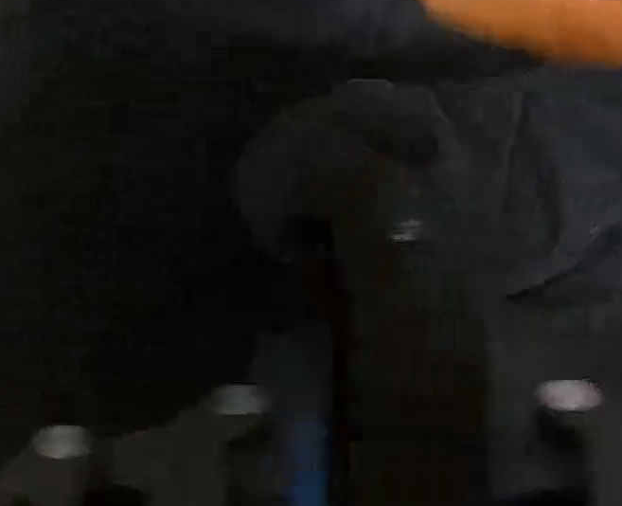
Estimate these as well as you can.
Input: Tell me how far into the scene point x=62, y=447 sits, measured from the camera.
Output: About 8.3 cm.
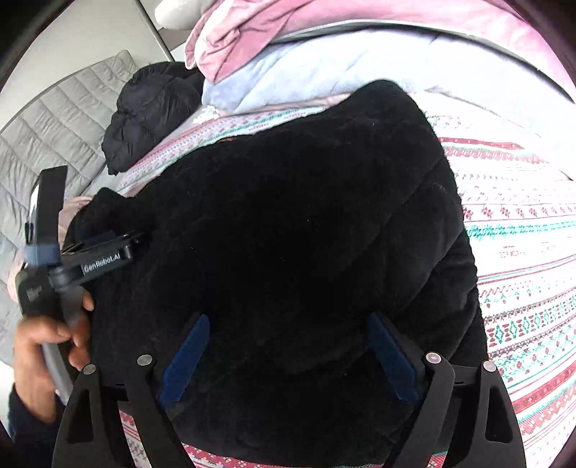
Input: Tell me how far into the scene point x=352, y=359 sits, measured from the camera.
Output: About 10.1 cm.
